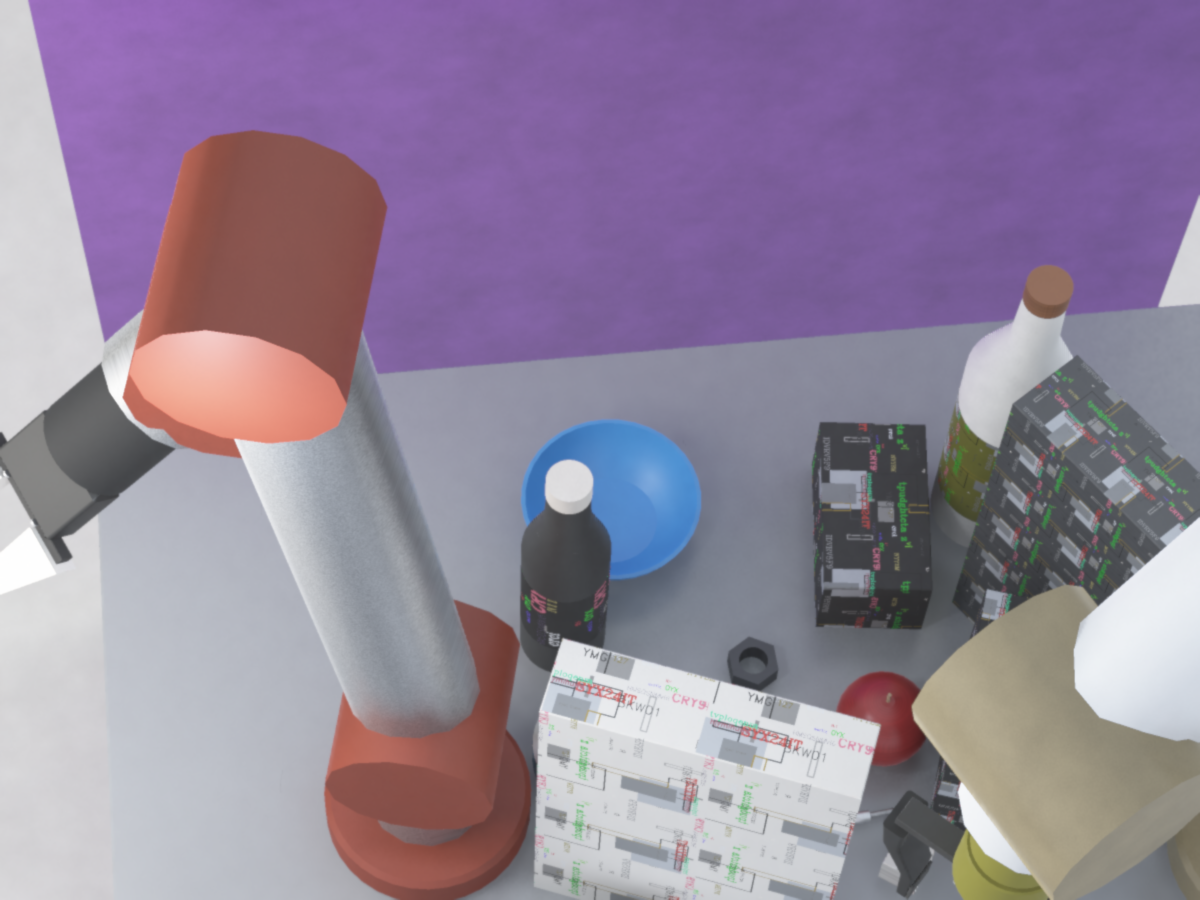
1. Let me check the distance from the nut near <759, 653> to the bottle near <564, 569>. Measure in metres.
~0.20 meters
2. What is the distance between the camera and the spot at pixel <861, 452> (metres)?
~2.13 meters
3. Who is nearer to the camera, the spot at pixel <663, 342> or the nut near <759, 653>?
the nut near <759, 653>
